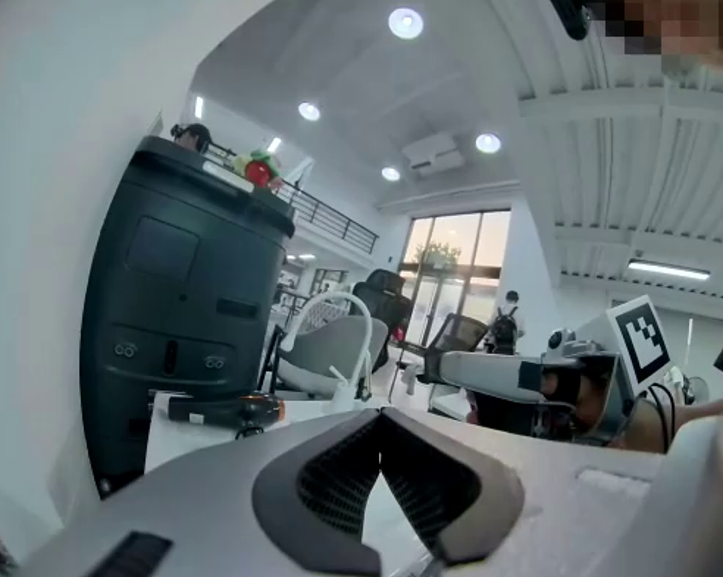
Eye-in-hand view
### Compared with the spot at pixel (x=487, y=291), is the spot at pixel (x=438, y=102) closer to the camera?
yes

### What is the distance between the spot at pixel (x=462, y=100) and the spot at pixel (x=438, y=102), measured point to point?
It's about 0.48 m.

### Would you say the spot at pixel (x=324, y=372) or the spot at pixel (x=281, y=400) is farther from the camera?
The spot at pixel (x=324, y=372) is further away.

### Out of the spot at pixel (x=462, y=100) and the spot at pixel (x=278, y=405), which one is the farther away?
The spot at pixel (x=462, y=100) sits farther back.

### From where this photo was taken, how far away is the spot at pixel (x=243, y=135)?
I'd say 4.81 m.

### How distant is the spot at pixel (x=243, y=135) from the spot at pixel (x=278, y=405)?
About 6.70 m.

